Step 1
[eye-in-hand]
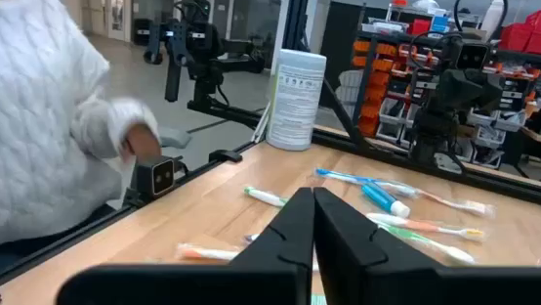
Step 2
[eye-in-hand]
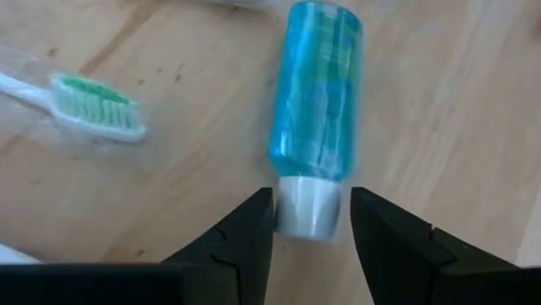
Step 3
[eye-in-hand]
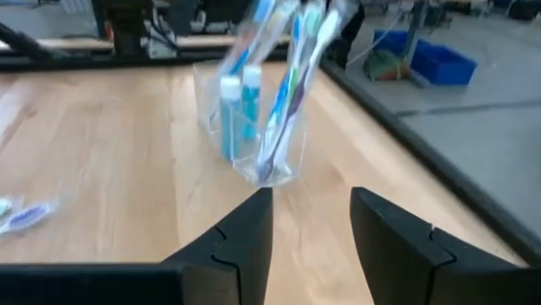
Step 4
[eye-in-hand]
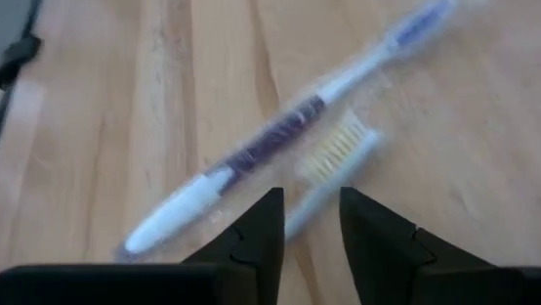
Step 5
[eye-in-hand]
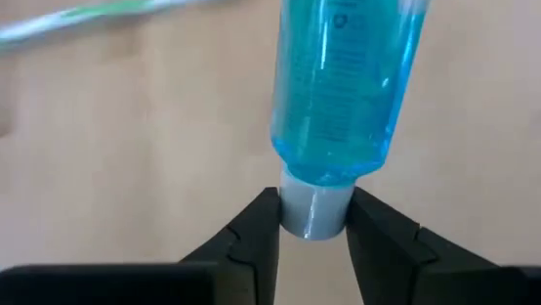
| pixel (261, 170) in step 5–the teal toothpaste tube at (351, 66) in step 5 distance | 4.2 inches |
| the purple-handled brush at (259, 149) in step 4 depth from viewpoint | 5.5 inches |
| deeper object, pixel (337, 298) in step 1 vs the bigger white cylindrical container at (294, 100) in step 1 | the bigger white cylindrical container at (294, 100) in step 1 |
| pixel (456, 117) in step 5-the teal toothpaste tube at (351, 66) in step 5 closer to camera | the teal toothpaste tube at (351, 66) in step 5 |
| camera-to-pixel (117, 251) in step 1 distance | 12.5 inches |
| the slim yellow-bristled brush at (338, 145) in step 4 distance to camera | 5.1 inches |
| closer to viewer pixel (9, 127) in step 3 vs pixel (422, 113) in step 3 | pixel (9, 127) in step 3 |
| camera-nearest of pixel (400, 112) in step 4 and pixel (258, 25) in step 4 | pixel (400, 112) in step 4 |
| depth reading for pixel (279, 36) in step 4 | 6.6 inches |
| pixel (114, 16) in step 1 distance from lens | 164.6 inches |
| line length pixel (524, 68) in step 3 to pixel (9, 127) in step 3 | 172.4 inches |
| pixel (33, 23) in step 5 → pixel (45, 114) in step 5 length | 2.6 inches |
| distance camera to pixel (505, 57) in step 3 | 143.0 inches |
